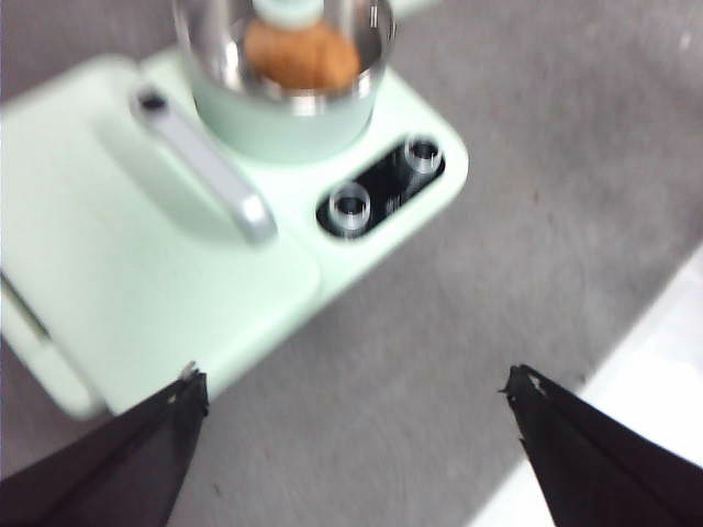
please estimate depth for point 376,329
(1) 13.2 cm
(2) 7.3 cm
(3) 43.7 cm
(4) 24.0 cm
(3) 43.7 cm
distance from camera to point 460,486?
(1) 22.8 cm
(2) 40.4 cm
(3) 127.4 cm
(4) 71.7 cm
(2) 40.4 cm
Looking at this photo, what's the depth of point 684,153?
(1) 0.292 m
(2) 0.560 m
(2) 0.560 m
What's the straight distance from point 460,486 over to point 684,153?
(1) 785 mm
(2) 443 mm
(2) 443 mm
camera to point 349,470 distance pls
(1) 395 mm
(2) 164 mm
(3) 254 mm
(1) 395 mm
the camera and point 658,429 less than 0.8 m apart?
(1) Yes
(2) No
(1) Yes
